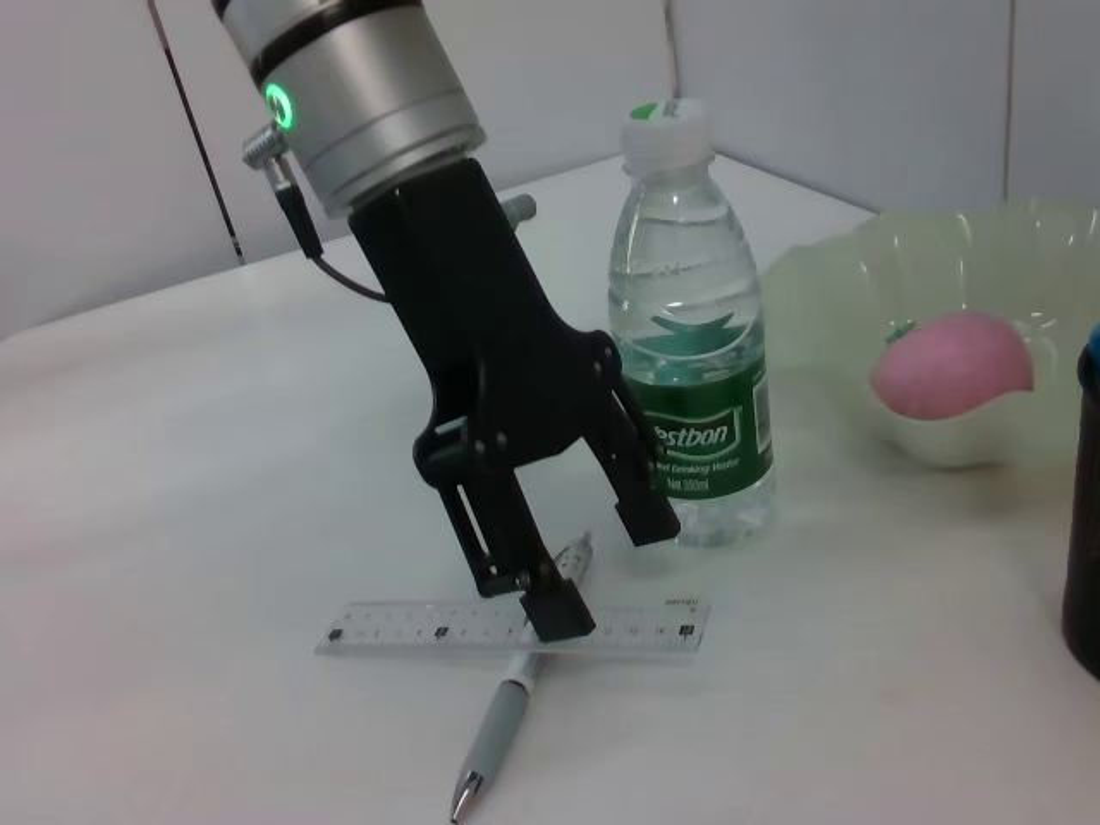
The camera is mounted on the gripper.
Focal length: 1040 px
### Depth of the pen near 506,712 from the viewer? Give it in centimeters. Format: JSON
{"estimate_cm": 36.9}

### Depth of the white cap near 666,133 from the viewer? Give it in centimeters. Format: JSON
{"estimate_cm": 35.9}

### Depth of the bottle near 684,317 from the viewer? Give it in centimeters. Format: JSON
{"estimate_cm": 38.5}

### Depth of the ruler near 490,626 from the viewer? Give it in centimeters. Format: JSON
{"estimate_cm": 41.9}

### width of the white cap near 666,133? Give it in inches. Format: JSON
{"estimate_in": 1.2}

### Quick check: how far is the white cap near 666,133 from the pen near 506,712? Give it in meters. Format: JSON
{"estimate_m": 0.210}

